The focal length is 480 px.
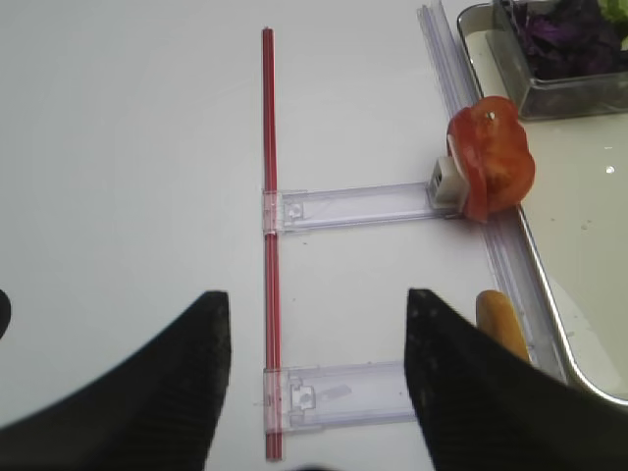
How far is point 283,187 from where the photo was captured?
1.300 ft

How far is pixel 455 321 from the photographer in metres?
0.10

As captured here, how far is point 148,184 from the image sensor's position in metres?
0.41

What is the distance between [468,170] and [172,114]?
273mm

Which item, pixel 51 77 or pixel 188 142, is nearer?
pixel 188 142

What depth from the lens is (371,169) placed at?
400 millimetres

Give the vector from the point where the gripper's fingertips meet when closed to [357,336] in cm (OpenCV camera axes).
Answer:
(2.8, 5.7, 21.0)

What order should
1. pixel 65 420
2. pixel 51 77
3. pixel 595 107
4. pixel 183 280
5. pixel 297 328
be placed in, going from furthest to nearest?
1. pixel 51 77
2. pixel 595 107
3. pixel 183 280
4. pixel 297 328
5. pixel 65 420

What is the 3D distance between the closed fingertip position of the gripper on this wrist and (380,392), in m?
0.21

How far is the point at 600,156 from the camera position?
39.0 cm

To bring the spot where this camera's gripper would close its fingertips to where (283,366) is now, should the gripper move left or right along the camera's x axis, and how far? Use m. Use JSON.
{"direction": "left", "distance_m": 0.023}

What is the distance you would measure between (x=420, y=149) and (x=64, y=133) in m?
0.32

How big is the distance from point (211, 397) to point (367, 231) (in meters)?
0.28

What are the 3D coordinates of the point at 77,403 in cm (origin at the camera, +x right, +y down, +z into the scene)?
(-3.4, 2.7, 7.0)

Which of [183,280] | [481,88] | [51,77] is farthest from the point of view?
[51,77]

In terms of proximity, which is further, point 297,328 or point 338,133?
point 338,133

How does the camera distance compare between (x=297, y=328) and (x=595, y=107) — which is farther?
(x=595, y=107)

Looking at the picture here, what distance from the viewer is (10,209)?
1.323 ft

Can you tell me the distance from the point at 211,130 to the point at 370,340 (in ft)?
0.76

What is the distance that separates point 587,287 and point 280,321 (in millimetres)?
215

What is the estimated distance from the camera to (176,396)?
7.9cm

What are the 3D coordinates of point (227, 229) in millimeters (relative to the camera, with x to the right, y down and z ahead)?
(-70, 13, 380)

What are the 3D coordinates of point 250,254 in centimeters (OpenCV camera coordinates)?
(-5.0, 3.2, 36.7)

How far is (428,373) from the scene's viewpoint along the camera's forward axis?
0.10 metres

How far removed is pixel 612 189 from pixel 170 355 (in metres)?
0.39

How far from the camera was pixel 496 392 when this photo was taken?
2.80 inches

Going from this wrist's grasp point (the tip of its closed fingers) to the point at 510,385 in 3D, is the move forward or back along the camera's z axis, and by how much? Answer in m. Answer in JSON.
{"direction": "back", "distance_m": 0.047}
